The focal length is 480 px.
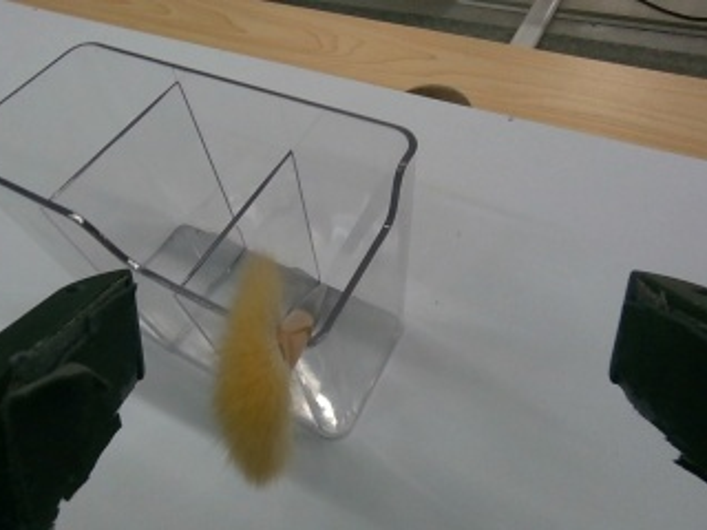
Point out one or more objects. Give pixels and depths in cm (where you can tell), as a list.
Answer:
- yellow fluffy brush [255,374]: 5.5 cm
- clear plastic organizer [193,208]

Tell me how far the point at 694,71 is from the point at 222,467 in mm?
1610

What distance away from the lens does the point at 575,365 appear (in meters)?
0.193

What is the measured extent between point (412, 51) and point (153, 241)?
0.249 m

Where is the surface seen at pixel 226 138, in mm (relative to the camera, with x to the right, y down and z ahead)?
(-44, -44, 165)

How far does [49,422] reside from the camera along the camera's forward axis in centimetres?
6.2

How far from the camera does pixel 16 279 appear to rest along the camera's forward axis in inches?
9.16

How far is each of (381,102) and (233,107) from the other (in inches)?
6.10

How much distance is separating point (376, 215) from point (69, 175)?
0.113 meters

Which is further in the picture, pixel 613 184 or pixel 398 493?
pixel 613 184

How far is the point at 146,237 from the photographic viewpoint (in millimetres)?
181

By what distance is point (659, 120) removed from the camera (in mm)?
294

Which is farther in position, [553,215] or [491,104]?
[491,104]

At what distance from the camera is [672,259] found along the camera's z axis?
0.217m

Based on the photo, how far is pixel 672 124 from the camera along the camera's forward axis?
0.955 ft

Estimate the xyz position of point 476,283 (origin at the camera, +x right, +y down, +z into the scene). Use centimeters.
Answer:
(5.4, 0.8, 21.6)

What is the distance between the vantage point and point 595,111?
301 mm
